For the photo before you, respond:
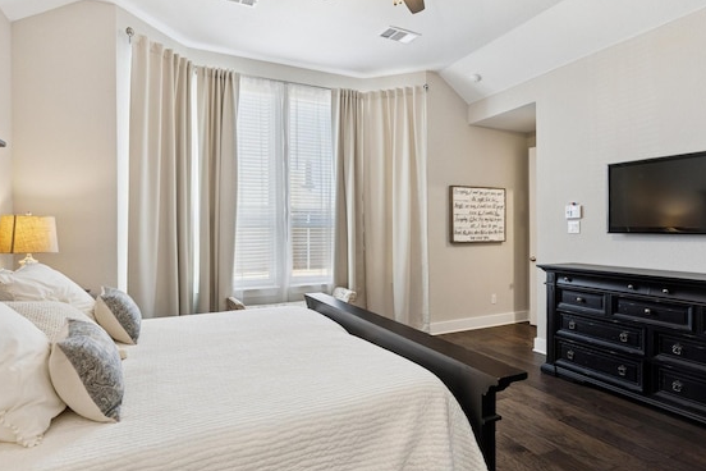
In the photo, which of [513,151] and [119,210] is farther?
[513,151]

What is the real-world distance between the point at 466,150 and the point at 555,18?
1746mm

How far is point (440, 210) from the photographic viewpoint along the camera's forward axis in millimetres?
4695

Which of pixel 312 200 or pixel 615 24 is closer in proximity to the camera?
pixel 615 24

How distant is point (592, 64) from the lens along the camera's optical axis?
3479 millimetres

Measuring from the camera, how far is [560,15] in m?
3.30

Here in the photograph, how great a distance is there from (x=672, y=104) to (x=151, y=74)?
4.13m

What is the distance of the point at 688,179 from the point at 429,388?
2718 millimetres

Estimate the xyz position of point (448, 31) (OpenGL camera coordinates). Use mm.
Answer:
(873, 1874, -3636)

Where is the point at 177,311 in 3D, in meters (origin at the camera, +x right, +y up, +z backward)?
(-1.55, -0.67, -3.52)

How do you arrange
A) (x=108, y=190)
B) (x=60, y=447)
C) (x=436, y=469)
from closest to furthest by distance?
(x=60, y=447), (x=436, y=469), (x=108, y=190)

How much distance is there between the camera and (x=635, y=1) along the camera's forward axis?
2.94 meters

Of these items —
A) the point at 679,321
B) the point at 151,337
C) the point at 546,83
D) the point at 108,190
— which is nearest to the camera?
the point at 151,337

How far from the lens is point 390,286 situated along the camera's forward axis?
15.0ft

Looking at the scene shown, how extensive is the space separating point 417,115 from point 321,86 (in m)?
1.14

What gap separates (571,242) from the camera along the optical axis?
372 cm

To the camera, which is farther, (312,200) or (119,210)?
(312,200)

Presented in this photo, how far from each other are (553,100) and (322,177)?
2411 mm

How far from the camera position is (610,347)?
294cm

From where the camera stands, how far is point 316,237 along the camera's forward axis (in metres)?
4.37

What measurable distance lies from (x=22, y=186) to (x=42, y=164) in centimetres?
21

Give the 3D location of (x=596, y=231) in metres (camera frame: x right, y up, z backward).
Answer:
(2.12, 0.04, -3.48)

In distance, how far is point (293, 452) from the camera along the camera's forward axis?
3.64 feet
